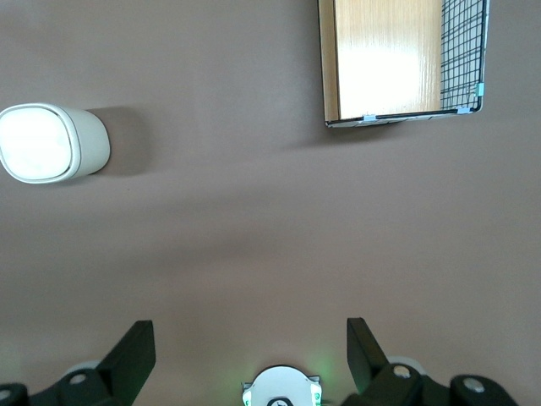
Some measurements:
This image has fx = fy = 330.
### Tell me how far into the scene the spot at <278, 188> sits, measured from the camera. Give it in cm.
Estimated at 68.6 centimeters.

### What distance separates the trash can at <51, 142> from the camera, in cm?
Its depth is about 52.6 centimeters.

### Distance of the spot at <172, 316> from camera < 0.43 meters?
no

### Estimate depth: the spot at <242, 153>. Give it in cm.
Estimated at 67.0 centimeters.

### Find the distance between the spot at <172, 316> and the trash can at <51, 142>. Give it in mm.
roughly 445 millimeters

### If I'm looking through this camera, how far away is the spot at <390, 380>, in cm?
The depth is 9.1 centimeters.

